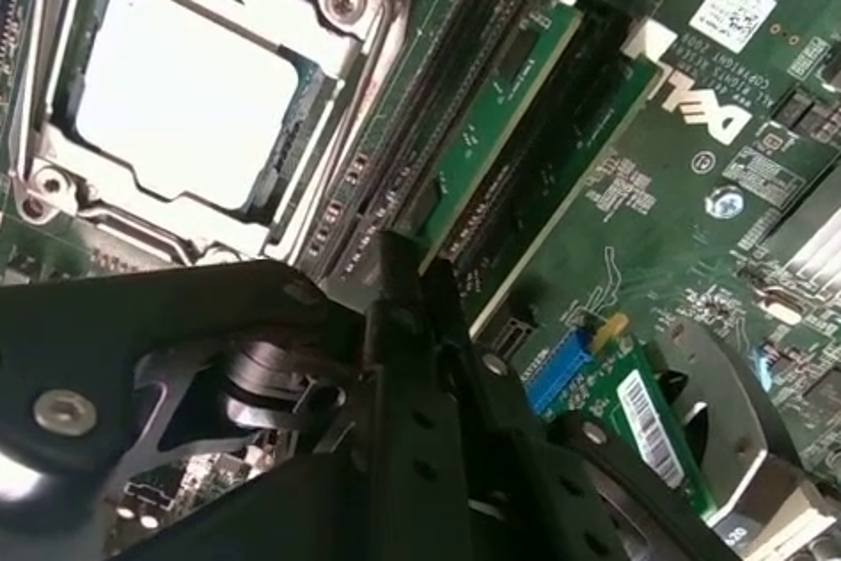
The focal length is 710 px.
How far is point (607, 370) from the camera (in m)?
0.167
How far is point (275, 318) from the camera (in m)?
0.110
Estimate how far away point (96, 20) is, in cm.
15.0
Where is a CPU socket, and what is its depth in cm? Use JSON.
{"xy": [215, 54], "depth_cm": 15.0}
